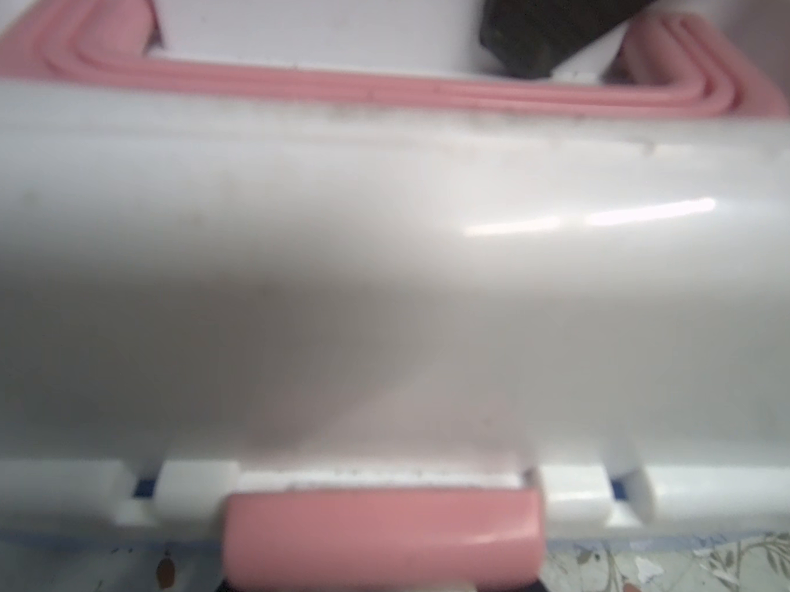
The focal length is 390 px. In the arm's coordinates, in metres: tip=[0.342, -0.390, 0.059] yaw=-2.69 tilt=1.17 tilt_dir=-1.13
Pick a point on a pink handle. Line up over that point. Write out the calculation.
Pink handle: pixel (471, 530)
Spot straight below the gripper: (374, 550)
Error right in the picture ~ 0.014 m
Error up in the picture ~ -0.007 m, after correcting for the viewing angle (in raw pixels, the point is above the landing spot)
Picture right, in the arm's axes = (cos(yaw), sin(yaw)) = (cos(-2.69), sin(-2.69)) = (-0.900, -0.436)
Picture up, in the arm's axes = (-sin(yaw), cos(yaw)) = (0.436, -0.900)
Move = error right * picture right + error up * picture up = 0.014 * (-0.900, -0.436) + (-0.007) * (0.436, -0.900) = (-0.016, 0.000) m
New position = tip + move = (0.342, -0.390) + (-0.016, 0.000) = (0.326, -0.390) m
Distance to move = sqrt((-0.016)**2 + 0.000**2) = 0.016 m
Lined up to begin with (within 0.02 m)? 0.016 < 0.02, so yes
